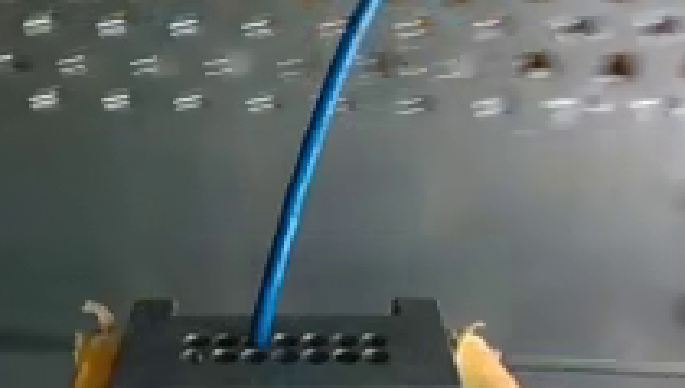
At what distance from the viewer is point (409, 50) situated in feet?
0.852

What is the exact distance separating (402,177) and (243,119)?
0.046 metres

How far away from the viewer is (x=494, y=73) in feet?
0.852

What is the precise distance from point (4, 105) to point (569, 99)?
151mm

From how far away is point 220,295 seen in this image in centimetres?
27.0

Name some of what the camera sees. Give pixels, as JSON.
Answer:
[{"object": "grey metal connector", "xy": [285, 363]}]

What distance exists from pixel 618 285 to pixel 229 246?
10.4cm

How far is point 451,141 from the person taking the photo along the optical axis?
262mm

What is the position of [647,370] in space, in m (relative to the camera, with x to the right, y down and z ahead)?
(0.081, 0.047, 0.268)

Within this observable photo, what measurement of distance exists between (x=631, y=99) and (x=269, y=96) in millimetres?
93

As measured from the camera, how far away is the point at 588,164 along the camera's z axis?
26.2 centimetres

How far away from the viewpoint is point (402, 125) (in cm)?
26.2

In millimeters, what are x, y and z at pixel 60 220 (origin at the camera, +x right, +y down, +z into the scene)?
(-79, 7, 270)

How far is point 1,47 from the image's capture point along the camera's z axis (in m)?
0.264

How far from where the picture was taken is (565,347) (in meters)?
0.268
